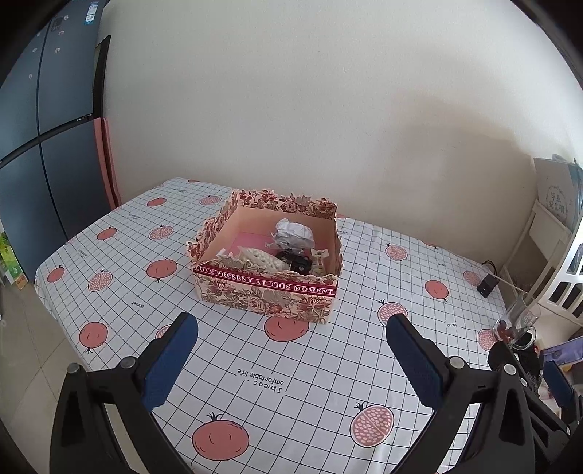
| the floral cardboard box at pixel (262, 291) camera distance | 33.3 centimetres |
| farther from viewpoint the crumpled silver wad at pixel (295, 233) vs the pomegranate tablecloth at pixel (328, 364) | The crumpled silver wad |
| farther object (the spot at pixel (323, 322) | the spot at pixel (384, 206)) | The spot at pixel (384, 206) |
| sensor-to-spot at pixel (378, 204) distance | 67.3 centimetres |
| which nearer the spot at pixel (169, 314) or the spot at pixel (316, 431) | The spot at pixel (316, 431) |
| the spot at pixel (403, 260) z-depth | 52.6 centimetres |
| the spot at pixel (300, 341) observed depth | 33.9 centimetres |
